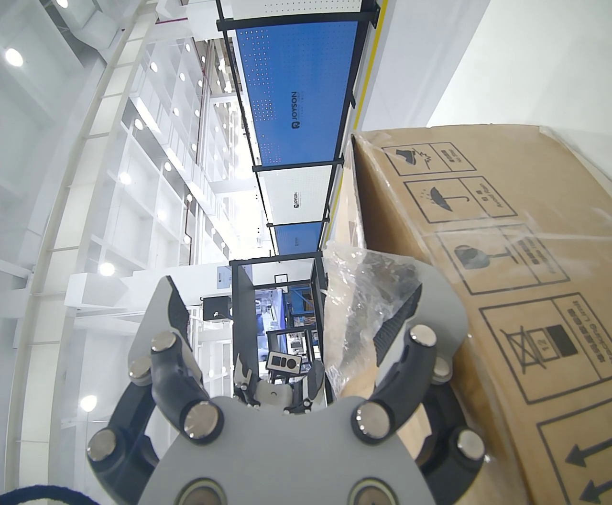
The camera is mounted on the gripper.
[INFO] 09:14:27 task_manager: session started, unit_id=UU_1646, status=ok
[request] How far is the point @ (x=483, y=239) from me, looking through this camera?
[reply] 0.099 meters
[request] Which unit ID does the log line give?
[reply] UU_1646
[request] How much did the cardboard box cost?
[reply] I can't tell what the cardboard box cost from a photo.
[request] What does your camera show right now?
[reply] It shows a gray two-fingered gripper next to a cardboard box printed with handling symbols, with clear plastic between them and a brightly lit room with blue and white panels behind.
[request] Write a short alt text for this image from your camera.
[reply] A gray robotic gripper beside an open cardboard box with clear plastic wrap, in a bright white indoor space with blue and white panels.
